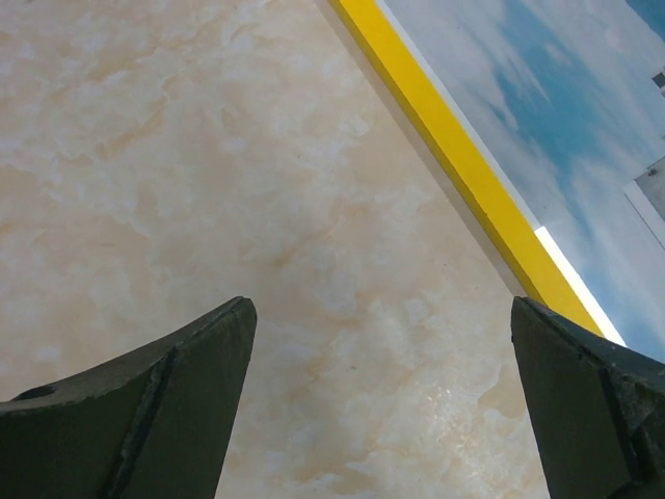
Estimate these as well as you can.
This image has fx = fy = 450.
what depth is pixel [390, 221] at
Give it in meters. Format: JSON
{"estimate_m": 0.296}

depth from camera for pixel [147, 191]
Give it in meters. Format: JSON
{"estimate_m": 0.309}

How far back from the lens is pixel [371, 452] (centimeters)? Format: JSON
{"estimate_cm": 27.7}

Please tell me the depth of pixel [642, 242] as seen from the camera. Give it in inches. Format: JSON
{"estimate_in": 11.1}

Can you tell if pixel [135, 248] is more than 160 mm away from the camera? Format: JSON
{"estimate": true}

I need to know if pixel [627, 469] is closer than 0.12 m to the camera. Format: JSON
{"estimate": true}

